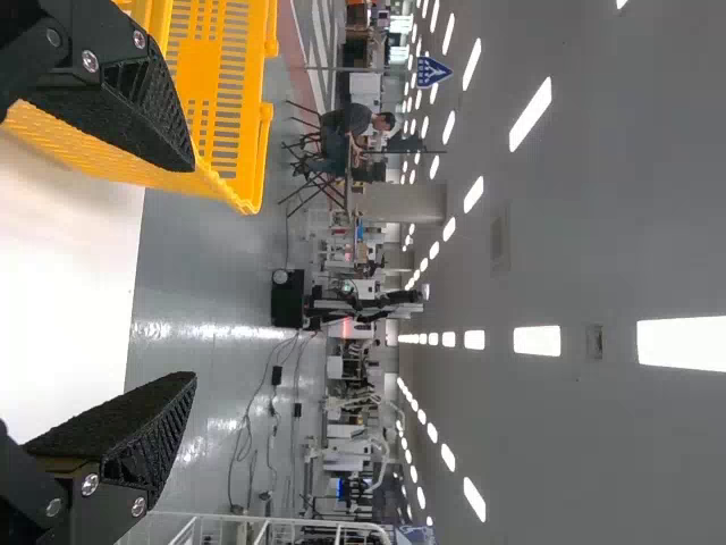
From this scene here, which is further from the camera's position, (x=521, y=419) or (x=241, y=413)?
(x=521, y=419)

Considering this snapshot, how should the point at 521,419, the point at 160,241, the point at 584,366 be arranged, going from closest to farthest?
the point at 160,241
the point at 584,366
the point at 521,419

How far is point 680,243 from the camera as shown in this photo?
8.227 feet

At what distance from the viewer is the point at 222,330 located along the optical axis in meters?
3.099

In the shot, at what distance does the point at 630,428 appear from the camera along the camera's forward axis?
2.906m

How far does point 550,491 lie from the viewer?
4.045 metres

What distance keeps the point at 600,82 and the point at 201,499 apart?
4.101m

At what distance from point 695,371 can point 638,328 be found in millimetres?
513

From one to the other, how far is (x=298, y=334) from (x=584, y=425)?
356.5 centimetres

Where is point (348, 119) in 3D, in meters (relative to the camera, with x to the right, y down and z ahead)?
(-0.205, -1.600, 4.752)

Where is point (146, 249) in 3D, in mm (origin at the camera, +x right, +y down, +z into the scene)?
(-1008, -94, 2029)

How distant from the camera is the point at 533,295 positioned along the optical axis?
15.173 feet

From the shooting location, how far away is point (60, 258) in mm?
443

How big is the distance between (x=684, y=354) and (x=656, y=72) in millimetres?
1741

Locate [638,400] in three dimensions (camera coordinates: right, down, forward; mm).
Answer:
(1726, 836, 2834)

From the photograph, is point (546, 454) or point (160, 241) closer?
point (160, 241)

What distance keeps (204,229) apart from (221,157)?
7.717 ft

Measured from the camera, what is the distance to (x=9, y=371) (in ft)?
1.296

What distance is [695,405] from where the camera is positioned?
2.344 metres

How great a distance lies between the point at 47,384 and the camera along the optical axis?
1.468 ft

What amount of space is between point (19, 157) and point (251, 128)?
0.737 ft

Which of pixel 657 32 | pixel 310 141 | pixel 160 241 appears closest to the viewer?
pixel 160 241

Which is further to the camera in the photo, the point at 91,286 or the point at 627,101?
the point at 627,101
